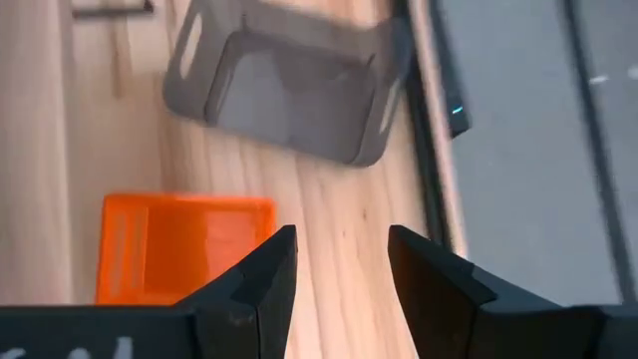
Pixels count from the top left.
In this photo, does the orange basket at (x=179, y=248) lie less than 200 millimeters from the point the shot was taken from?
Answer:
No.
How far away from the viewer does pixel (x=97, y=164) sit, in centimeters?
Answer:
Maybe 35.3 centimeters.
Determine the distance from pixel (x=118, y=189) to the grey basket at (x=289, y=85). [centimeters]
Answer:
approx 22.0 centimeters
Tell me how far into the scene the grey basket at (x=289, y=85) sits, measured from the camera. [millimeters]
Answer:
373 millimeters or so.
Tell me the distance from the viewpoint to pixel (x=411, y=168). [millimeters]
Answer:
Somewhere near 373 millimeters.
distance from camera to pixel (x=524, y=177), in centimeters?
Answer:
Maybe 126.0 centimeters.
